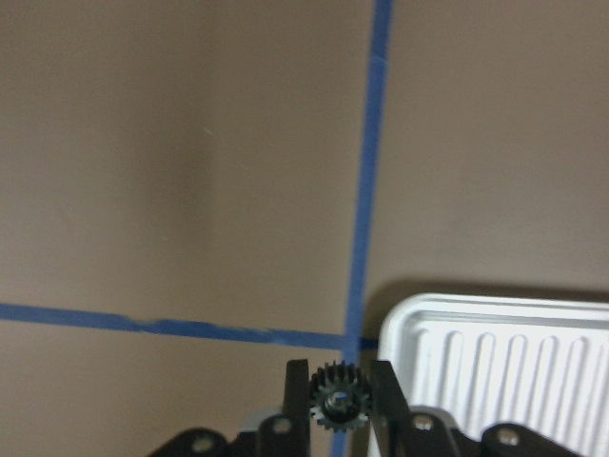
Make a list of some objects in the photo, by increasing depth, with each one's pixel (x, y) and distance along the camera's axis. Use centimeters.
1. blue tape: [378, 63]; 24.9 cm
2. blue tape: [8, 311]; 26.7 cm
3. white ridged tray: [541, 366]; 27.3 cm

